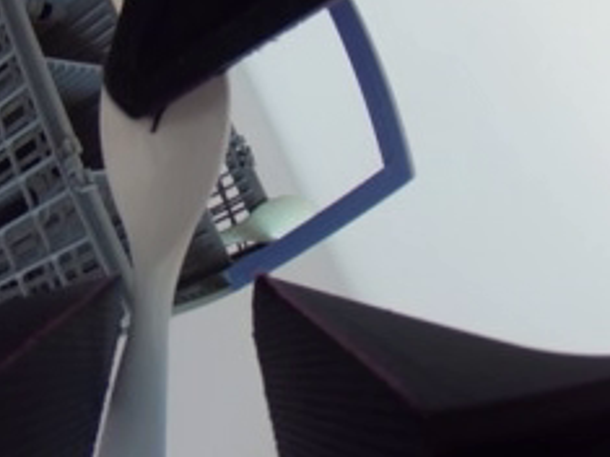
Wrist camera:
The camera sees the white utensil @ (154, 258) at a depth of 0.11m.
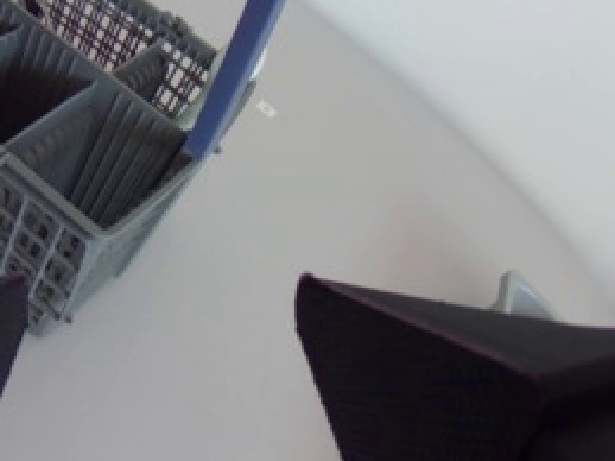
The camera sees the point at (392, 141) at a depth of 0.60m.
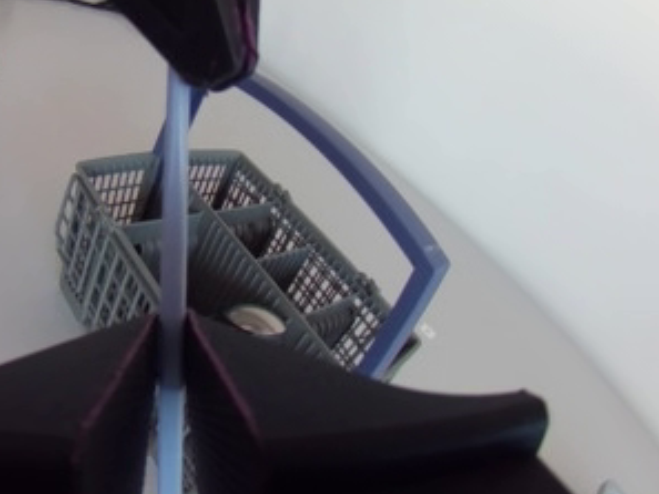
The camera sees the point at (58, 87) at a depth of 0.59m.
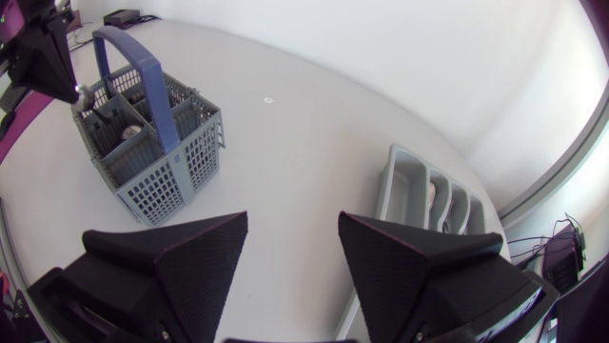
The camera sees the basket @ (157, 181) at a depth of 0.19m.
